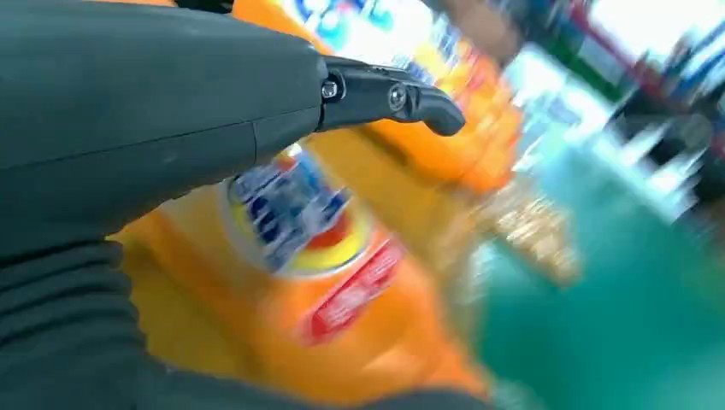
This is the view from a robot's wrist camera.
Give the depth of the spot at (601,159) relative to the camera. Answer in millimeters.
775 millimetres.
Give the depth of the spot at (380,153) relative to the camera. Answer in millimeters.
346 millimetres.
Give the depth of the spot at (415,202) relative to the camera. Answer in millimeters.
326 millimetres.
